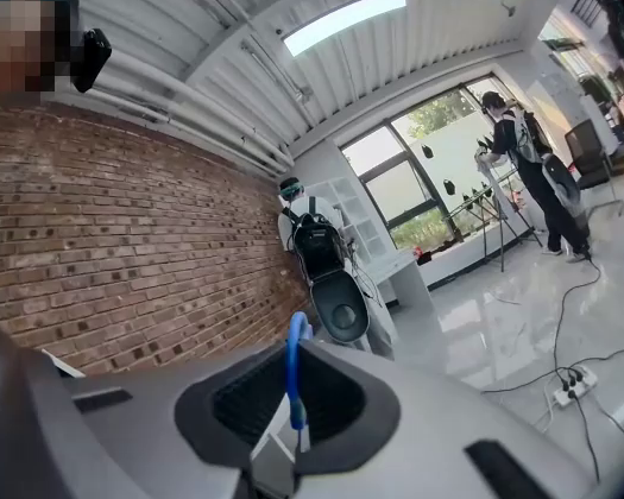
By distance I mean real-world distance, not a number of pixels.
The straight-line distance between the spot at (377, 130) and the spot at (240, 88) is 2.19 metres.
Seen from the camera, the spot at (359, 378) lies at a depth of 0.06 metres.
Of the two, the spot at (453, 269) and the spot at (130, 260), the farther is the spot at (453, 269).
The front-to-back separation from the spot at (272, 265) back to the spot at (377, 130) is 0.88 metres.
Along the camera's viewing axis, the spot at (240, 88) is 1.43 metres out.
Relative to the camera, the spot at (277, 251) sits at a depth of 1.96 metres.
